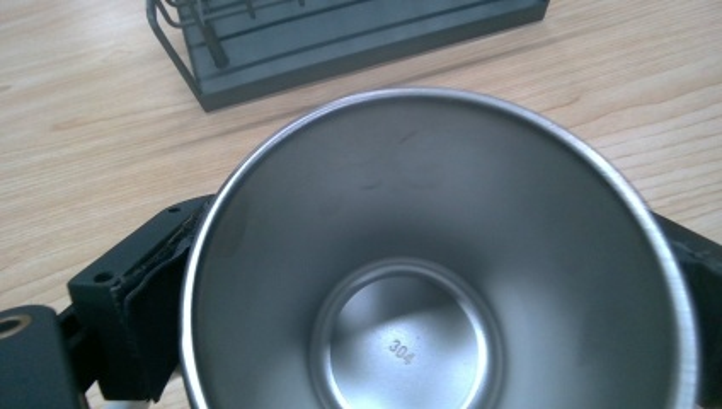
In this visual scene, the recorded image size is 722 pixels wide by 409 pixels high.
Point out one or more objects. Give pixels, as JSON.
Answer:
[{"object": "steel cup", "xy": [438, 256]}]

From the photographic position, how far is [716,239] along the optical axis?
0.17m

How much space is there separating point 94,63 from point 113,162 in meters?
0.10

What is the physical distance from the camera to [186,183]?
0.20m

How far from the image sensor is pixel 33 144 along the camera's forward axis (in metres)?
0.23

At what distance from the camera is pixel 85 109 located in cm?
24.0

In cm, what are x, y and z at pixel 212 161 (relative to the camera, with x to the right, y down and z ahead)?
(-8.5, -2.5, 21.1)

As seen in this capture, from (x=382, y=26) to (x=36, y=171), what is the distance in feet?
0.74

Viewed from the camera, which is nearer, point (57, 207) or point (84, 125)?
point (57, 207)

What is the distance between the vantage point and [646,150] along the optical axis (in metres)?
0.19

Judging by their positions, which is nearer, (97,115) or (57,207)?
(57,207)

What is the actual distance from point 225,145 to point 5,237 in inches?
4.94

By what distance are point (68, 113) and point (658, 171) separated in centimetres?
35.0

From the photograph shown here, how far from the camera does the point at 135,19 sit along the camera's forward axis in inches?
11.22

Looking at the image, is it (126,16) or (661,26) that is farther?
(126,16)

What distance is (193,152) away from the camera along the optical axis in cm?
21.5

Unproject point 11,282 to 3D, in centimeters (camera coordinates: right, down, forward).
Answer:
(-17.7, 3.9, 18.6)

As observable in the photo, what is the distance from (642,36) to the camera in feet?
0.76
